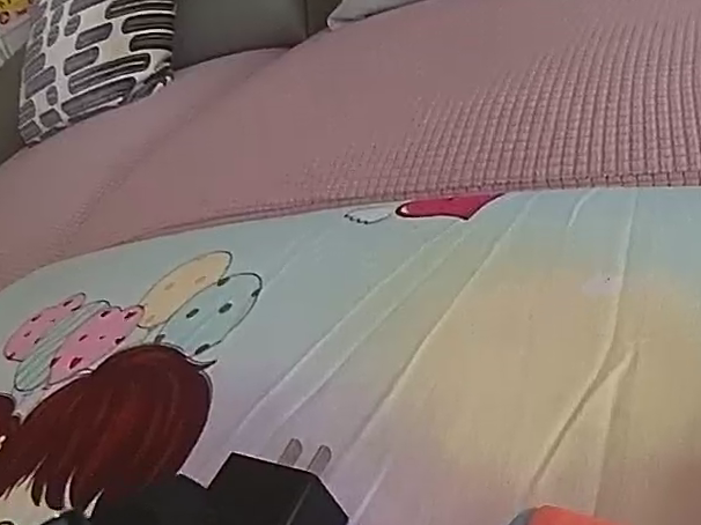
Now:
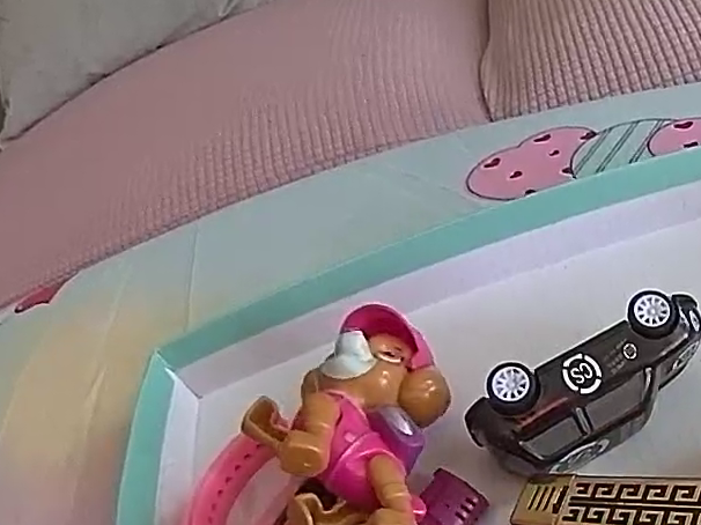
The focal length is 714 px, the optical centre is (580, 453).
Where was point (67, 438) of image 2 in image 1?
[558, 445]
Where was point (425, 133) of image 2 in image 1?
out of view
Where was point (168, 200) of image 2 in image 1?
[644, 147]
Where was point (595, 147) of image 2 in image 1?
out of view
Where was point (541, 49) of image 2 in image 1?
out of view
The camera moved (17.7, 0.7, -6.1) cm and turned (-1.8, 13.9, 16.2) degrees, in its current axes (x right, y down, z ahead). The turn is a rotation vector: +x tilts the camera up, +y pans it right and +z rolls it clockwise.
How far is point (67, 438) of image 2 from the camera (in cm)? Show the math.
Same point in image 1: (558, 445)
Lens distortion: too large to triangulate
Depth ≈ 26.4 cm
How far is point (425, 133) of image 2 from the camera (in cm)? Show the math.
Same point in image 1: out of view, so can't triangulate
Depth ≈ 40.0 cm
